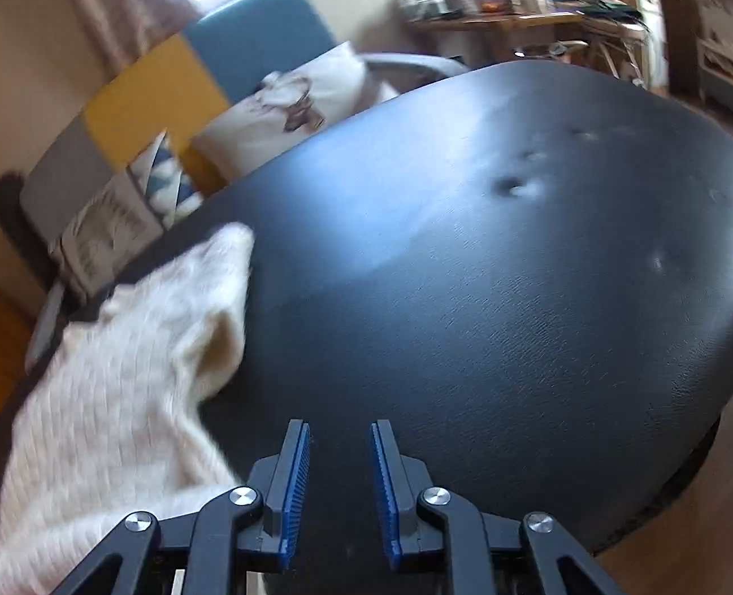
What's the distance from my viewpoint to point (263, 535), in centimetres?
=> The depth is 6.5 centimetres.
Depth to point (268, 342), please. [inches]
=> Point (268, 342) sits about 10.5 inches away.
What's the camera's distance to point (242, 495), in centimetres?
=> Point (242, 495) sits about 7.2 centimetres away.
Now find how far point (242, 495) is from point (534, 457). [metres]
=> My estimate is 0.150 metres.
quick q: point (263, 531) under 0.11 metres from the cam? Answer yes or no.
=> Yes.
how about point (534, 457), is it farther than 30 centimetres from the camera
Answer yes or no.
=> No.
